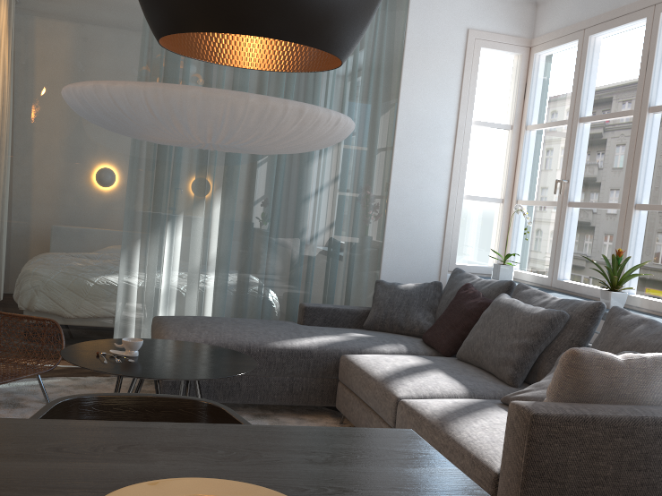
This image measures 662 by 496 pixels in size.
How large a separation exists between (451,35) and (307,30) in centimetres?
477

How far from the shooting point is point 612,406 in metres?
2.52

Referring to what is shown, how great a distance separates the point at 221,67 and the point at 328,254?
143 centimetres

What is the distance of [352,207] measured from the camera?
5.53 meters

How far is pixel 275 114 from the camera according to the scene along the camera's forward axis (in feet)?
11.5

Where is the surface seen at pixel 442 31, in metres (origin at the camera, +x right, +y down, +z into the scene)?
(0.78, -1.50, 5.60)

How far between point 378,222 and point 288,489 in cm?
422

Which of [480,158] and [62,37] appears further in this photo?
[480,158]

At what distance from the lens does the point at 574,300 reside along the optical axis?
156 inches

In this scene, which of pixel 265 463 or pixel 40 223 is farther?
pixel 40 223

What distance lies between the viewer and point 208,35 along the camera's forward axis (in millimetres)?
1330

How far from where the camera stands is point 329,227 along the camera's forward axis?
5.50m

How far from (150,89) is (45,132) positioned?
1911 mm

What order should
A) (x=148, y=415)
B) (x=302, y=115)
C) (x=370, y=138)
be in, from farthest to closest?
(x=370, y=138) > (x=302, y=115) > (x=148, y=415)

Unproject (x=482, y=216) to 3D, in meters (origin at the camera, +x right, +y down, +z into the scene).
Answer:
(6.31, -1.31, 33.19)

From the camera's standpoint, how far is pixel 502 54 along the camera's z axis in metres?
41.9

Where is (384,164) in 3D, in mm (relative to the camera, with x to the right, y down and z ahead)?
(374, -580, 5562)

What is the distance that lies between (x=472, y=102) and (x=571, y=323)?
92.7 inches

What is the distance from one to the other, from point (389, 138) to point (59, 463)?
14.3 ft

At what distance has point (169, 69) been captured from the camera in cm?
515

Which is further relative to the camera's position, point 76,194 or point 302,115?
point 76,194

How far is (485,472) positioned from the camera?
8.48 ft

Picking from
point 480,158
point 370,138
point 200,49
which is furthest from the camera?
point 480,158
